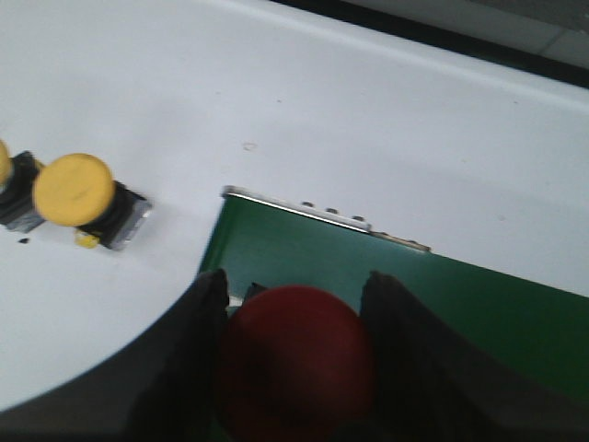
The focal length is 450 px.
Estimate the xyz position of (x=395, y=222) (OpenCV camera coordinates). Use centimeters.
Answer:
(6.8, 1.5, 30.6)

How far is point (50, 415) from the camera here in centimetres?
6.0

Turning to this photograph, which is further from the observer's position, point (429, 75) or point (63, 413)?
point (429, 75)

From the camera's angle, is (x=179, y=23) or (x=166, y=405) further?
(x=179, y=23)

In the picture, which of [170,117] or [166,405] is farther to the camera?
[170,117]

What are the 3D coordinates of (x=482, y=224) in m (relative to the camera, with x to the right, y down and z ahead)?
(0.127, 0.016, 0.308)

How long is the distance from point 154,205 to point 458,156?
0.21 metres

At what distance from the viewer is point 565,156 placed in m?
0.32

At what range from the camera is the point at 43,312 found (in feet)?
0.92

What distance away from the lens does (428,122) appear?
1.067 feet

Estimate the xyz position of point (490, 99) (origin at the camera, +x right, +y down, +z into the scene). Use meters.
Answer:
(0.142, -0.073, 0.331)

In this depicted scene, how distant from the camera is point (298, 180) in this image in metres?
0.31

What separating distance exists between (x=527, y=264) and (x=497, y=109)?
4.43 inches

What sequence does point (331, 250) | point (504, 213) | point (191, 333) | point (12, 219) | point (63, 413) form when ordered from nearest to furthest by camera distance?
1. point (63, 413)
2. point (191, 333)
3. point (331, 250)
4. point (12, 219)
5. point (504, 213)

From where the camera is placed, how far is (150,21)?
338 mm

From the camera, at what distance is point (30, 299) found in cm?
28.2

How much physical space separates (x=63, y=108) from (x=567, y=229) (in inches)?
14.00

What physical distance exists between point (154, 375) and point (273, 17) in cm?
31.9

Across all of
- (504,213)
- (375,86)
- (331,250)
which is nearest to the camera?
(331,250)

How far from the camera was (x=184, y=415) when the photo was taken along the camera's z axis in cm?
8.5

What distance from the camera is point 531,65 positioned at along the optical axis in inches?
13.35

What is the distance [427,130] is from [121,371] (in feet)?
0.95

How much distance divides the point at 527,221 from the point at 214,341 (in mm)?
267
